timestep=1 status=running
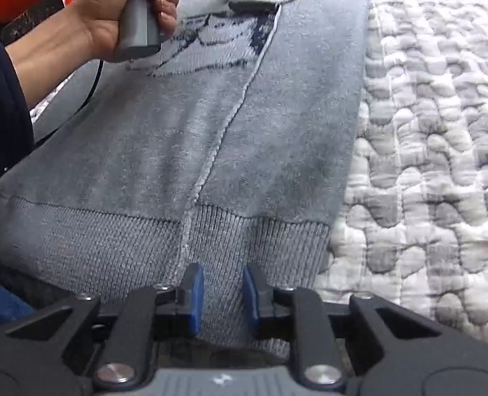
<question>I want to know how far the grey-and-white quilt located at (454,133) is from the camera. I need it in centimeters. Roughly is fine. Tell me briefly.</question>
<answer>Around 18 cm.</answer>
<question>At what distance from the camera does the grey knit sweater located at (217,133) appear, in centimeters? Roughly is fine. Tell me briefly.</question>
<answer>Estimated at 24 cm.</answer>
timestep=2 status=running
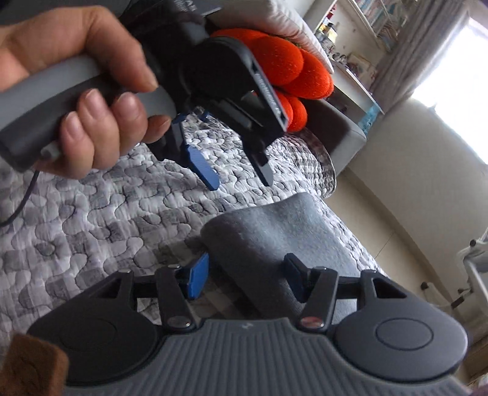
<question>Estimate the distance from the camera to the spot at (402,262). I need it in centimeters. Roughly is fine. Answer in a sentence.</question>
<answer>I'd estimate 139 cm.</answer>
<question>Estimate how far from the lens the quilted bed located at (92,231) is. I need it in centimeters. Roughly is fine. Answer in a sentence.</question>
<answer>That's 15 cm.</answer>
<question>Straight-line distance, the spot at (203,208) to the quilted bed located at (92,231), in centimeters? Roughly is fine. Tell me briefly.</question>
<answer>About 12 cm apart.</answer>
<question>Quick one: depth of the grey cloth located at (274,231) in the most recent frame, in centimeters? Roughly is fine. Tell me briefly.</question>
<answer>19 cm.</answer>
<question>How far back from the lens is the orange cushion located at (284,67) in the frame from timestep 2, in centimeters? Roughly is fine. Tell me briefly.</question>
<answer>43 cm.</answer>
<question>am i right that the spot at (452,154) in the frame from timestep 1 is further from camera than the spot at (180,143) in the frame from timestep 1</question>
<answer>Nope.</answer>
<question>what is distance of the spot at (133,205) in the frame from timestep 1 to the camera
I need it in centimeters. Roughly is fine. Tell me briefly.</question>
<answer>22 cm or so.</answer>
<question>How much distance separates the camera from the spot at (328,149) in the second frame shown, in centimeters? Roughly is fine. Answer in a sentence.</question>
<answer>Its depth is about 63 cm.</answer>
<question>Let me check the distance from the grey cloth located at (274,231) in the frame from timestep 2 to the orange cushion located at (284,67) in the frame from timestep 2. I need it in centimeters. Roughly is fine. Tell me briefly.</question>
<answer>Approximately 40 cm.</answer>
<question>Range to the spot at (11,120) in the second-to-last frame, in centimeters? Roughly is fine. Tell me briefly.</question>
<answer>Close to 20 cm.</answer>
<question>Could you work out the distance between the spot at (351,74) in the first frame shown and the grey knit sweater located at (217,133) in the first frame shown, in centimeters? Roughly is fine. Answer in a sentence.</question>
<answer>I get 10 cm.</answer>
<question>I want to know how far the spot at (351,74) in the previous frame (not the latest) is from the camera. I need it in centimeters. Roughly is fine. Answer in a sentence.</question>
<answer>The camera is 23 cm from the spot at (351,74) in the previous frame (not the latest).</answer>
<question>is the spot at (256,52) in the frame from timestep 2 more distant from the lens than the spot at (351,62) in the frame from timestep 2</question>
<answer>Nope.</answer>
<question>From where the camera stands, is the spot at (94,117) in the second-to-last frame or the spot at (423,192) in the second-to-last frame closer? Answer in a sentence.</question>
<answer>Pretty sure it's the spot at (423,192) in the second-to-last frame.</answer>
